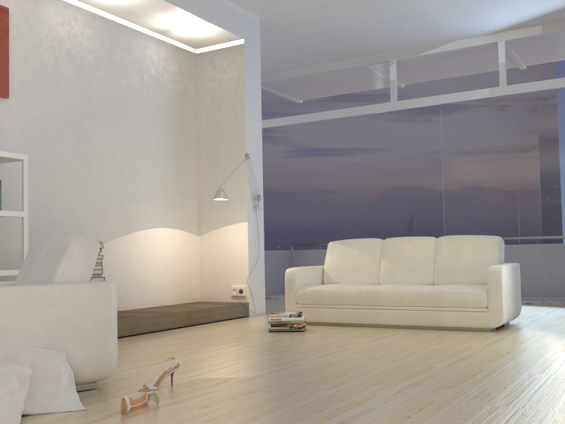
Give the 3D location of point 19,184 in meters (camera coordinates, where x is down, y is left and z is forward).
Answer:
(-0.24, 2.32, 5.88)

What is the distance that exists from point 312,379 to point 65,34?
440 cm

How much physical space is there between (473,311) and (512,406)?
9.34 ft

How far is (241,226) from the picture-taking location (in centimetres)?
772

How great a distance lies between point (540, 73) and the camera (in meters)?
15.9

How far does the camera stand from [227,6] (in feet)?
24.8

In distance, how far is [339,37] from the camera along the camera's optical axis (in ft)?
29.2

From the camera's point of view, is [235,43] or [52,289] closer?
[52,289]

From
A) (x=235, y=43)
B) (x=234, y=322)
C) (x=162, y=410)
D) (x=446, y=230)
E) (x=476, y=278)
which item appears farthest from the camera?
(x=446, y=230)

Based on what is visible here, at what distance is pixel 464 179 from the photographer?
9.02m

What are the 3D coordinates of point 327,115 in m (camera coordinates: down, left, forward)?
(-1.46, -0.69, 10.11)

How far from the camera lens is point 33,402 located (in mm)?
3056

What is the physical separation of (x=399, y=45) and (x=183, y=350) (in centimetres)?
594

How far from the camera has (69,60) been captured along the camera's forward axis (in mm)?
6448

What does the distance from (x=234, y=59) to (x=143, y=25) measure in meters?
1.14

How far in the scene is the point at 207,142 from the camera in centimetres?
802

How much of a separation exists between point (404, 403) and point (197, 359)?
73.1 inches

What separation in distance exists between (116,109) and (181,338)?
2.61m

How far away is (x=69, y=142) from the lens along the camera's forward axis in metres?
6.40

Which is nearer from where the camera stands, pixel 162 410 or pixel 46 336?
pixel 162 410

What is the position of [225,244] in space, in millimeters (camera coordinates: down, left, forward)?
(380, 665, 7826)

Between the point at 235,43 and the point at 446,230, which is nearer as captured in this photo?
the point at 235,43

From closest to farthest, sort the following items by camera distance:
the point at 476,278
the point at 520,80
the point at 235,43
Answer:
1. the point at 476,278
2. the point at 235,43
3. the point at 520,80
